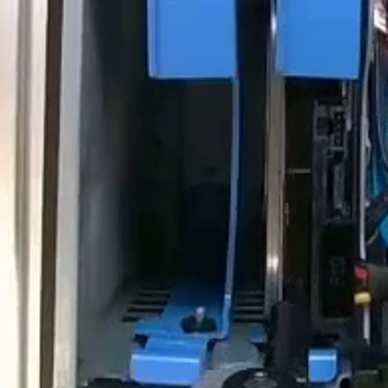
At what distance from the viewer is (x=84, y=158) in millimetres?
190

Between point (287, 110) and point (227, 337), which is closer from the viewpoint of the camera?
point (287, 110)

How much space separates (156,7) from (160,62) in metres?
0.013

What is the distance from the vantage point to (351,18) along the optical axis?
0.184 m

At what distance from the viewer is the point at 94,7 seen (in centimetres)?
19.1

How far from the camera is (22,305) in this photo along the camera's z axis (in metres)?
0.355

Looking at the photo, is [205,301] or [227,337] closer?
[227,337]

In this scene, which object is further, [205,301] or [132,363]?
[205,301]

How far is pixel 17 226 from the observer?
1.155ft

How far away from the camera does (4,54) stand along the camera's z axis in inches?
13.62

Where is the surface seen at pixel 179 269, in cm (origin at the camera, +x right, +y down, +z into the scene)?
(-0.4, 2.8, 30.5)

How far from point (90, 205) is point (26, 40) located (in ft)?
0.515

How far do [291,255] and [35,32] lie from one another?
0.633 feet

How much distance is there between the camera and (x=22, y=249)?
35.3cm

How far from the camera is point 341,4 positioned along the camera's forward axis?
18.4 cm

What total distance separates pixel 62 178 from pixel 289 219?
0.056 metres

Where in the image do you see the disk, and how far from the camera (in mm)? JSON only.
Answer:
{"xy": [319, 22], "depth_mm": 185}

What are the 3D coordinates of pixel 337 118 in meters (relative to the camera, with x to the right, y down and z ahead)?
(0.035, -0.019, 0.192)
